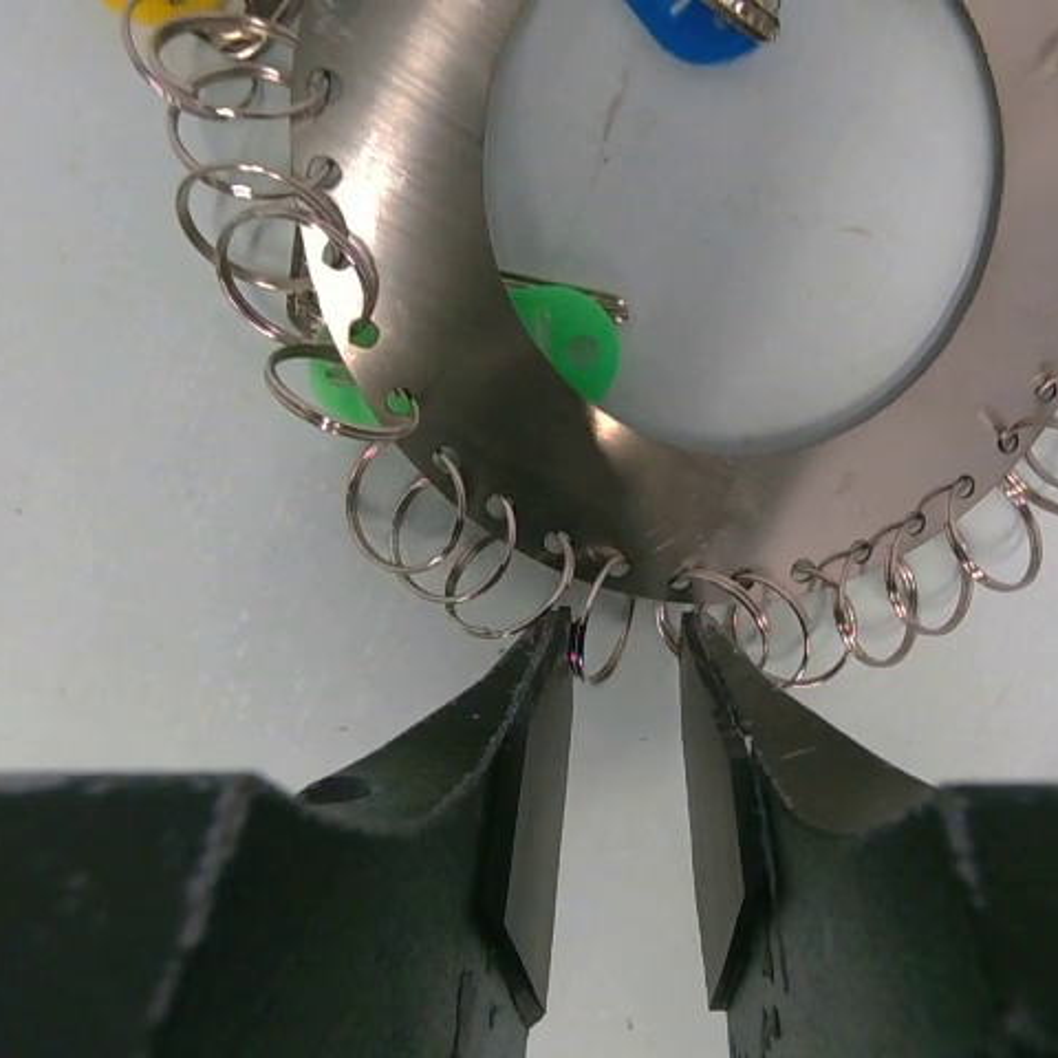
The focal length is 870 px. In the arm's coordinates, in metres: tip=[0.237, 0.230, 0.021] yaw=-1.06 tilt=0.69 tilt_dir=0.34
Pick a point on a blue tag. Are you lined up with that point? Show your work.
Blue tag: pixel (706, 38)
Going straight down, the gripper lands at: (616, 611)
Gap right in the picture ~ 0.014 m
Gap up in the picture ~ 0.096 m
Picture right, in the arm's axes = (cos(yaw), sin(yaw)) = (cos(-1.06), sin(-1.06)) = (0.489, -0.872)
Picture up, in the arm's axes = (-sin(yaw), cos(yaw)) = (0.872, 0.489)
Move = gap right * picture right + gap up * picture up = 0.014 * (0.489, -0.872) + 0.096 * (0.872, 0.489) = (0.091, 0.035) m
Goal = tip + move = (0.237, 0.230) + (0.091, 0.035) = (0.328, 0.265) m
Distance to move = sqrt(0.091**2 + 0.035**2) = 0.097 m
Lined up (within 0.02 m)? 0.097 >= 0.02, so no
